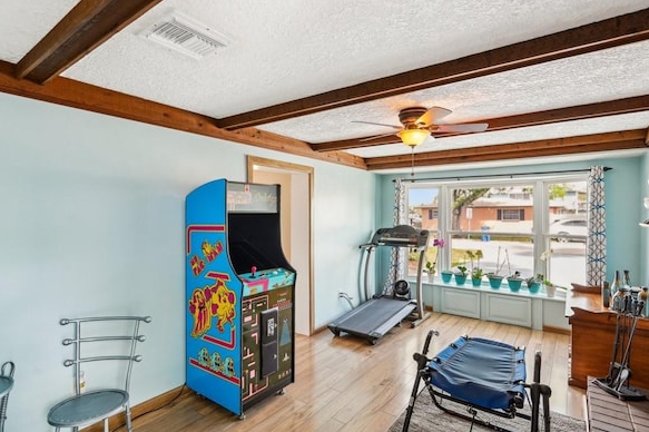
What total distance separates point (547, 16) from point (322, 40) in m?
1.03

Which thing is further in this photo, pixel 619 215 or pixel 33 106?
pixel 619 215

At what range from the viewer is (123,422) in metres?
2.54

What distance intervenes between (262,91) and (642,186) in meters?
4.63

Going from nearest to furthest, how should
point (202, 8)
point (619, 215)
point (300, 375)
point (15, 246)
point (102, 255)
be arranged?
point (202, 8) → point (15, 246) → point (102, 255) → point (300, 375) → point (619, 215)

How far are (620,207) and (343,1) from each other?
4.84 meters

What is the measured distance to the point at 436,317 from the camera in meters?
5.35

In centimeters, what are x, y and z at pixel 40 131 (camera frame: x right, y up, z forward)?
(-184, 54, 212)

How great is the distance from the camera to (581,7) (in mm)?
1491

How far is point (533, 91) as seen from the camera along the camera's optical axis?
8.24 ft

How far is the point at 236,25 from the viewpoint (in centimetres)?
156

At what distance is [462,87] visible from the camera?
2.42 meters

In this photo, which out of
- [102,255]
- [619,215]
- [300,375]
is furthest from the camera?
[619,215]

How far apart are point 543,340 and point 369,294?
2460 mm

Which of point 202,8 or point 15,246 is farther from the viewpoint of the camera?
point 15,246

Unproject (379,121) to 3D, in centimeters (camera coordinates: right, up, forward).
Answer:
(52, 91, 327)

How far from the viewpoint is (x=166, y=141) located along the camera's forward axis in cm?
281

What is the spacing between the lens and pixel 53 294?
85.9 inches

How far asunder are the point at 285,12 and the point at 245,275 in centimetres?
195

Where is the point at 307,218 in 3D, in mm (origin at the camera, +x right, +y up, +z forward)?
(-227, -37, 4463)

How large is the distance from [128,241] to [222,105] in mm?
1310

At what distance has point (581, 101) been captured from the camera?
8.97 ft

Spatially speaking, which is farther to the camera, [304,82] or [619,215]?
[619,215]
